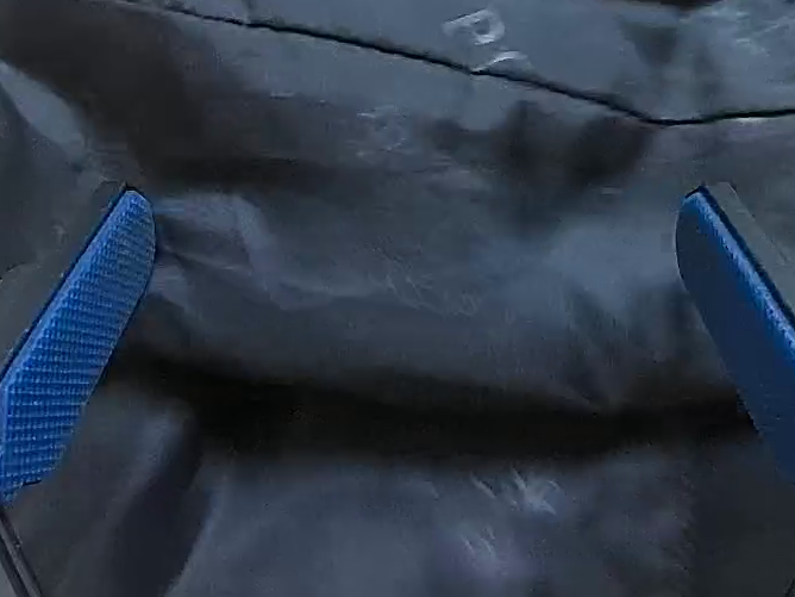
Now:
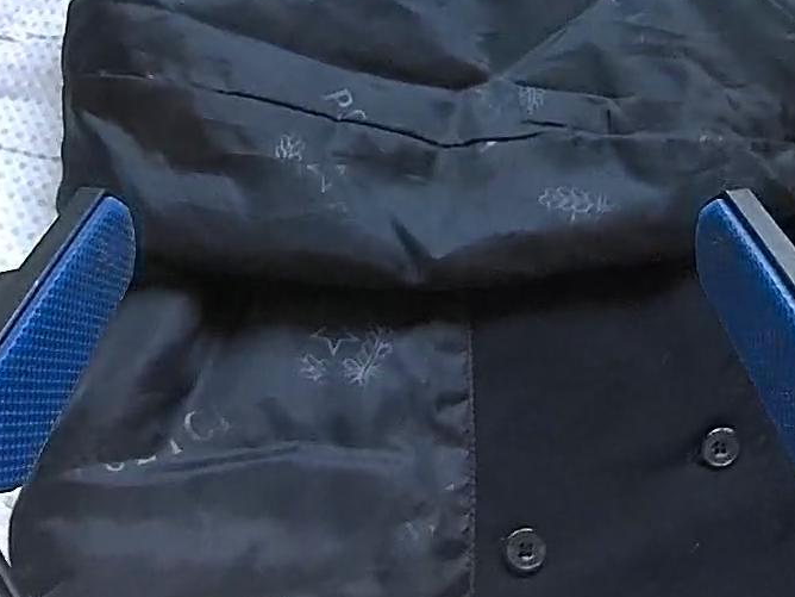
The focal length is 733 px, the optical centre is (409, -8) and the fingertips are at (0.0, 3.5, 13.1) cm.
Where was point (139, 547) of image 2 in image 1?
out of view
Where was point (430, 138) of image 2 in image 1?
[639, 109]
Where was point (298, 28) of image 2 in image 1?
out of view
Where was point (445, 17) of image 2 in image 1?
out of view
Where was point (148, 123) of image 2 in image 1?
[95, 83]
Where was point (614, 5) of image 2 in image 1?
out of view
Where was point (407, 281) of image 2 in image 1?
[598, 403]
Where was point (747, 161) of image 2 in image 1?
out of view
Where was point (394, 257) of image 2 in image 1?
[573, 360]
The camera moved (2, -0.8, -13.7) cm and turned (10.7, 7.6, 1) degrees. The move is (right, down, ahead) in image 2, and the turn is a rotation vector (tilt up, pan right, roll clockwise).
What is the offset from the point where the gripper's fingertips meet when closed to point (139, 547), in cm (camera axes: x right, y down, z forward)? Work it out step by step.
In image 1: out of view, so can't triangulate
Estimated depth ≈ 16.2 cm
Right of the camera ≈ -8.1 cm
Down from the camera ≈ 16.6 cm
From the fingertips = (right, down, depth) - fingertips = (-8.1, 16.6, 16.2) - (0.0, 3.5, 13.1) = (-8.1, 13.1, 3.1) cm
Is that point where the fingertips would close? no
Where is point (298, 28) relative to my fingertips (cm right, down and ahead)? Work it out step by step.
In image 1: out of view, so can't triangulate
Estimated depth ≈ 28.3 cm
Right of the camera = (x - centre x) · depth / focal length = (298 - 409) · 28.3 / 733 = -4.3 cm
Down from the camera = (y - centre y) · depth / focal length = (28 - (-8)) · 28.3 / 733 = 1.4 cm
From the fingertips = (right, down, depth) - fingertips = (-4.3, 1.4, 28.3) - (0.0, 3.5, 13.1) = (-4.3, -2.1, 15.2) cm
Is that point where the fingertips would close? no
